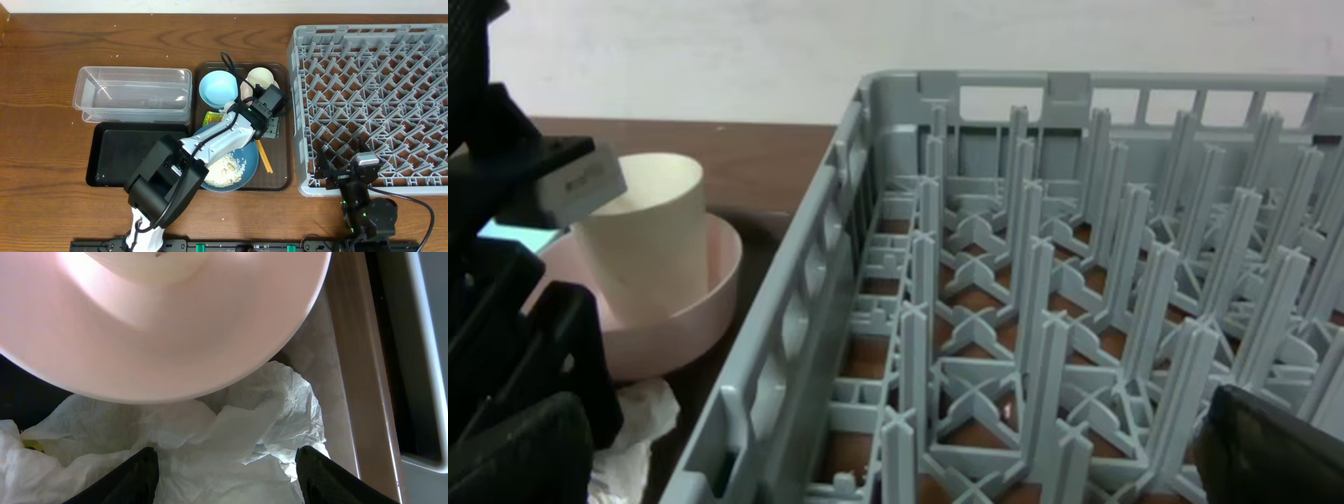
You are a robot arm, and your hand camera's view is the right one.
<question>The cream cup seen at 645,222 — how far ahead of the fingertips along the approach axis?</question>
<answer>Looks like 20.4 centimeters.</answer>
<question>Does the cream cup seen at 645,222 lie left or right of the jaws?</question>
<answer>My answer: left.</answer>
